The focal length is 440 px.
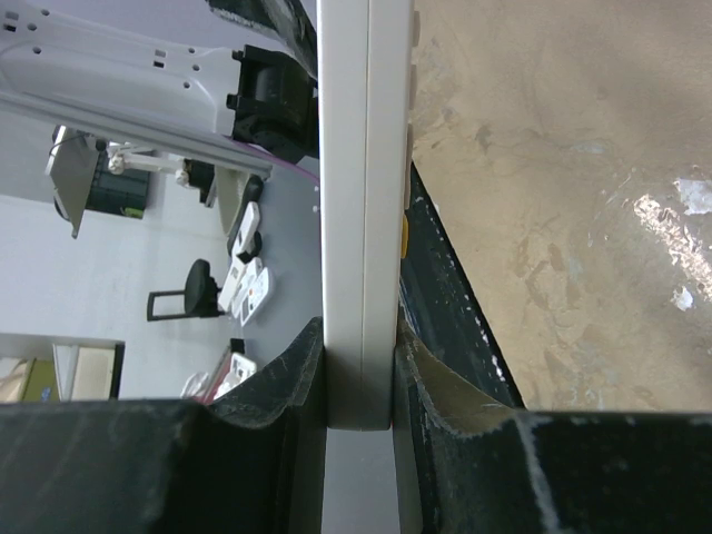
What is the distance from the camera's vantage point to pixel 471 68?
1.159 ft

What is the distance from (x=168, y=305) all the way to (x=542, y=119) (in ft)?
8.250

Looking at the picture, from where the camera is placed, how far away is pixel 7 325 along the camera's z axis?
214.9cm

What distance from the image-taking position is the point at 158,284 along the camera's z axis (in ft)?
8.553

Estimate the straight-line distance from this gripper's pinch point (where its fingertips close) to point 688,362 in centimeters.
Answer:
15.4

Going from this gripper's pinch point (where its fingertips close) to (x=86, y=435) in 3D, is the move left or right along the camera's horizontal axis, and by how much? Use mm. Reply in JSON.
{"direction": "left", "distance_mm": 20}

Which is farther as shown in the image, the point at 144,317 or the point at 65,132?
the point at 144,317

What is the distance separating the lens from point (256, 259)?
2.475ft

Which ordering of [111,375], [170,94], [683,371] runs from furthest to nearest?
1. [111,375]
2. [170,94]
3. [683,371]

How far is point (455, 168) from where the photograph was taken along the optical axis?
0.355 metres

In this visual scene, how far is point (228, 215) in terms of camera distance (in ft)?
3.458

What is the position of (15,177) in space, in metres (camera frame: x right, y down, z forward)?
(-2.003, -0.552, 2.475)

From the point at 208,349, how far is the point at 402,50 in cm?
264.0

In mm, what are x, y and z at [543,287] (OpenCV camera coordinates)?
(109, 8, 266)

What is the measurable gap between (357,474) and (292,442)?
370 millimetres

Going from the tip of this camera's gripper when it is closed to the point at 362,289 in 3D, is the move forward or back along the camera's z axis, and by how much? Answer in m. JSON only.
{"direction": "back", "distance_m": 0.040}

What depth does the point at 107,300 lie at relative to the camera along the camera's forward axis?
242.3 cm

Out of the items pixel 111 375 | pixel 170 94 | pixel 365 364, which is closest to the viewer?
pixel 365 364

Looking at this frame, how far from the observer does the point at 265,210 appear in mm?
800

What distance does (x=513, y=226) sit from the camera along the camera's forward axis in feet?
0.964

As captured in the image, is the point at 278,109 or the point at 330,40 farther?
the point at 278,109

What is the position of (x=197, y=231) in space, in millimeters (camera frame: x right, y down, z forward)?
(-1113, -278, 2904)

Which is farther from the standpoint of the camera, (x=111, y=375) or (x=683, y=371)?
(x=111, y=375)

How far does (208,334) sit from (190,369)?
233 mm

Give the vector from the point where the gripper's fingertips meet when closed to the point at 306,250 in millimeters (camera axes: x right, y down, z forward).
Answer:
(-78, -49, 452)

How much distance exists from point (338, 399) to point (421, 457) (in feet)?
0.167

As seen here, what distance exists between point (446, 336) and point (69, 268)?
2705 mm
